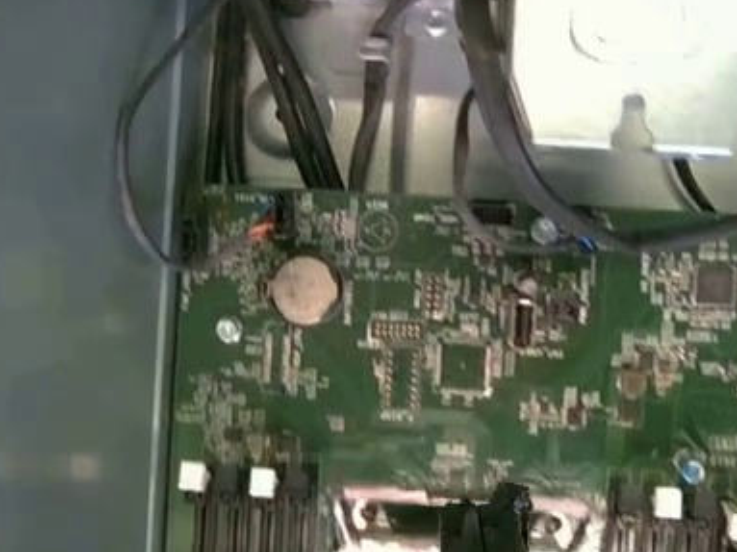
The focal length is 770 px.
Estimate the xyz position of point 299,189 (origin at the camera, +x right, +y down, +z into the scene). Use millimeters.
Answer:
(-21, -27, 238)

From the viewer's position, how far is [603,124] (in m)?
0.146

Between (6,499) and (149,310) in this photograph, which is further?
(149,310)

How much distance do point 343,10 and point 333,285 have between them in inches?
3.67

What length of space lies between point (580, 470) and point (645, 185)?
3.60 inches

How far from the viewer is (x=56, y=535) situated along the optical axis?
0.189 m

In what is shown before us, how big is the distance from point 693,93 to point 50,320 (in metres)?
0.147

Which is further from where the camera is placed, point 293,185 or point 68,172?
point 293,185

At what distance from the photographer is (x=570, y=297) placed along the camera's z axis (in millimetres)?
228

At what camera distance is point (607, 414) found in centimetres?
23.1

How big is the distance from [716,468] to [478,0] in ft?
0.520

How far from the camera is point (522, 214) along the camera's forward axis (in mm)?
229

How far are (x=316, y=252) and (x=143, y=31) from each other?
0.263 feet

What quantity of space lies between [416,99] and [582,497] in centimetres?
13.5

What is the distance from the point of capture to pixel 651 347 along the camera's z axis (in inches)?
8.96

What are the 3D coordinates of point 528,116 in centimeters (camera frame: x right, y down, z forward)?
(3.2, -3.2, 14.8)

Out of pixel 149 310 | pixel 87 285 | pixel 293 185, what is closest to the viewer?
pixel 87 285

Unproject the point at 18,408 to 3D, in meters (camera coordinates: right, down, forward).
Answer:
(-0.073, 0.028, 0.169)

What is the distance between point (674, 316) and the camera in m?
0.226

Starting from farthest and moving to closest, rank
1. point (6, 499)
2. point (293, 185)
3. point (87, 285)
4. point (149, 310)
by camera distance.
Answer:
point (293, 185), point (149, 310), point (87, 285), point (6, 499)

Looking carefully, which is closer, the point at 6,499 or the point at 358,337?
the point at 6,499

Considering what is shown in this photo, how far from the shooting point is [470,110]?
24.3 centimetres

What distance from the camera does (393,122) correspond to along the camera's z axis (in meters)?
0.247
